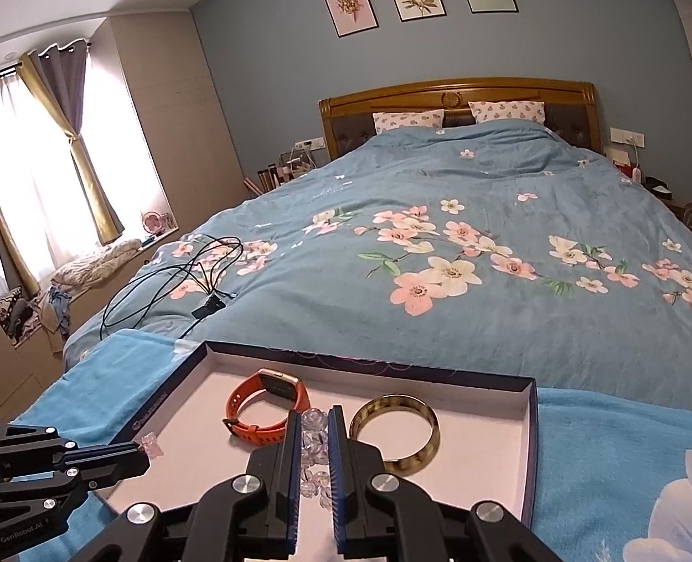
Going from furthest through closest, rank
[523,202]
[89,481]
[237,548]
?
1. [523,202]
2. [89,481]
3. [237,548]

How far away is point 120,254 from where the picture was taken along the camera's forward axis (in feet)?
6.256

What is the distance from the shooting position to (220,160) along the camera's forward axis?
261.5 cm

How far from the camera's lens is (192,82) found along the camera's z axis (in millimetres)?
2250

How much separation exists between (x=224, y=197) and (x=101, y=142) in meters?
1.165

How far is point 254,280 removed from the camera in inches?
25.86

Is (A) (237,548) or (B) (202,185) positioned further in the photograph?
(B) (202,185)

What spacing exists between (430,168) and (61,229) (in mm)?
2373

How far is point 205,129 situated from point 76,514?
9.350 ft

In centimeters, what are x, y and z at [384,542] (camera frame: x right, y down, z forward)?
(1.0, 5.8, 6.0)

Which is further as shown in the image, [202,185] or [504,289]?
[202,185]

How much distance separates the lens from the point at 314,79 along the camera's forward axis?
7.055 ft

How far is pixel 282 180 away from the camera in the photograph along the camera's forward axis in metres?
2.373

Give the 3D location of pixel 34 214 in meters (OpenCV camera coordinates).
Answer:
(-2.079, -0.581, 1.562)

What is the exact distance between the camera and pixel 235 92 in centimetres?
243.2

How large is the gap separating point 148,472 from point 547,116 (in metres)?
2.146

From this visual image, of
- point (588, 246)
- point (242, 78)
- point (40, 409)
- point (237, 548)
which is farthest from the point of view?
point (242, 78)

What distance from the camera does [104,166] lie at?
6.473 ft

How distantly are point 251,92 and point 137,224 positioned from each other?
139.0 centimetres

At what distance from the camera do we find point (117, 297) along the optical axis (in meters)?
0.873

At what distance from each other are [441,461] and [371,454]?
0.131 meters

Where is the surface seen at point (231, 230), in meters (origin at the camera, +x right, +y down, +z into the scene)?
(-0.388, -0.180, 1.117)

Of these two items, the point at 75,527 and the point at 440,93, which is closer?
the point at 75,527
